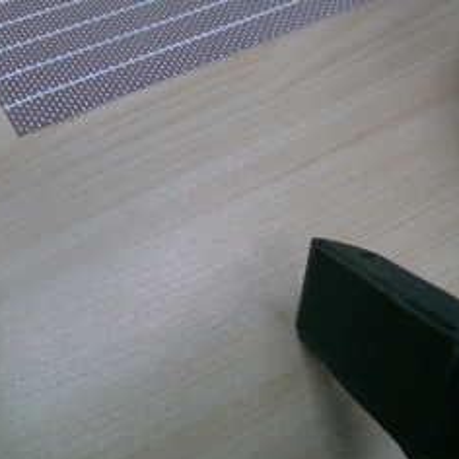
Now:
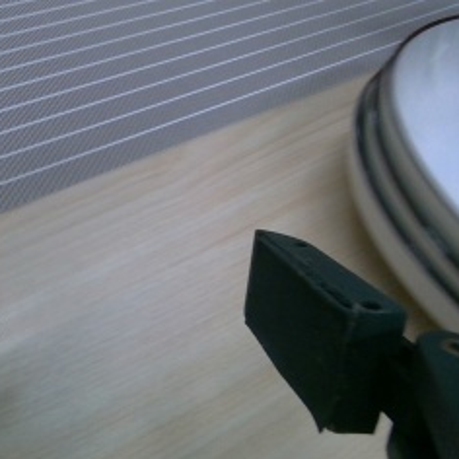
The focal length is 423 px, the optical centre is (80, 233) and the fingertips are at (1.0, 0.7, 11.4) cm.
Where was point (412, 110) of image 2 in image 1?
out of view
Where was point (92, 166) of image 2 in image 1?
[158, 69]
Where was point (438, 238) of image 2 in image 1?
out of view
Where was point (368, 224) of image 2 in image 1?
out of view
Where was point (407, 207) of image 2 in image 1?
out of view
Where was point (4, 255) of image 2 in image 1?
[55, 174]
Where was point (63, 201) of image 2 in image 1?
[125, 109]
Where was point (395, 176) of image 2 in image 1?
out of view
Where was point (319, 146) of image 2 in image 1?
[452, 35]
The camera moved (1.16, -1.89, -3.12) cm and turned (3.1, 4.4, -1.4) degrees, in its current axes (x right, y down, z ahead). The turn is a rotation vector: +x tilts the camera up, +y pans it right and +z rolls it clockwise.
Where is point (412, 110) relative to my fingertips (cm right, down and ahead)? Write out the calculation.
Same point in image 1: out of view, so can't triangulate
Estimated depth ≈ 14.2 cm
Right of the camera ≈ 11.3 cm
Down from the camera ≈ -4.2 cm
From the fingertips = (right, down, depth) − fingertips = (11.3, -4.2, 14.2) − (1.0, 0.7, 11.4) = (10.3, -4.9, 2.8) cm
Between the fingers? no
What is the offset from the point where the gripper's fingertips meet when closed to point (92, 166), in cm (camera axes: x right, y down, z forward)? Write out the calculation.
Same point in image 1: (158, 69)
Lens distortion: small
With the camera's turn undone = (158, 69) rotated by (-3.1, -4.4, 1.4) degrees = (127, 98)
Shift in y = 98 − 166 = -68 px
Pixels from centre = 98 − 233 = -135 px
Depth = (focal length × move down − pixels from centre × move ahead) ÷ shift = (423 × (-1.89) − (-135) × (-3.12)) ÷ (-68) = (-799.47 − 421.2) ÷ (-68) = -1220.67 ÷ (-68) = 18.0 cm
Right of the camera = (x − centre x) × depth ÷ focal length = (92 − 80) × 18.0 ÷ 423 = 0.5 cm
Down from the camera = (y − centre y) × depth ÷ focal length = (166 − 233) × 18.0 ÷ 423 = -2.9 cm
From the fingertips = (right, down, depth) − fingertips = (0.5, -2.9, 18.0) − (1.0, 0.7, 11.4) = (-0.5, -3.6, 6.6) cm
Between the fingers? no
